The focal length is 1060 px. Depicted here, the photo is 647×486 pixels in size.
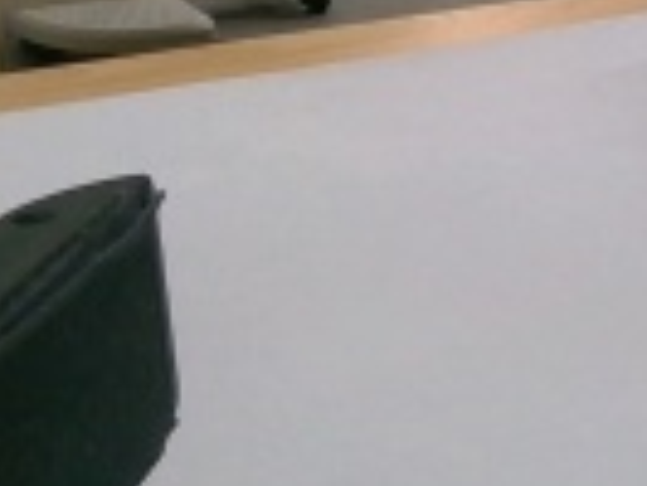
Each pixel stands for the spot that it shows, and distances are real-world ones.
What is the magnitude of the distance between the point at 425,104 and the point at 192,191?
102mm

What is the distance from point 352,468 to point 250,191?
0.452ft

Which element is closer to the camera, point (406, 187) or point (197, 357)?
point (197, 357)

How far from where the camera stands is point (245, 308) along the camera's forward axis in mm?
306

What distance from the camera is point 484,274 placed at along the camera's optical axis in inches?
12.15

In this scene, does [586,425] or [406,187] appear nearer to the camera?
[586,425]

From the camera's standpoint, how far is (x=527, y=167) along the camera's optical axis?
363 millimetres

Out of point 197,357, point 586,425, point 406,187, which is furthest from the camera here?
point 406,187

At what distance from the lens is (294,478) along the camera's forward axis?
24.6cm

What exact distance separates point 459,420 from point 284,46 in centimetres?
31.1

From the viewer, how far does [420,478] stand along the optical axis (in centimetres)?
24.2

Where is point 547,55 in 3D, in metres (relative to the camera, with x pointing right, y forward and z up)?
(0.097, 0.448, 0.081)

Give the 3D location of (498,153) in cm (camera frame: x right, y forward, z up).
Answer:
(6.3, 37.4, 3.2)

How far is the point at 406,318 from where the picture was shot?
0.294 meters

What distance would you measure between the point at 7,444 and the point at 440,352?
21.1 centimetres

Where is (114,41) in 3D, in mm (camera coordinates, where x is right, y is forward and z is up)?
(-363, 1989, 365)

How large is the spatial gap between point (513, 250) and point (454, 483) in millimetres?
99

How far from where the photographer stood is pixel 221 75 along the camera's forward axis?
504 millimetres

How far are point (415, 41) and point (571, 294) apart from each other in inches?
10.10

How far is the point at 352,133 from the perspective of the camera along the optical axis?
0.396 m

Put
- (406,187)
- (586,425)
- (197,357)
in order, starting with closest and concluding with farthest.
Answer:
(586,425) < (197,357) < (406,187)

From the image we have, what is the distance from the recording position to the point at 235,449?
257mm
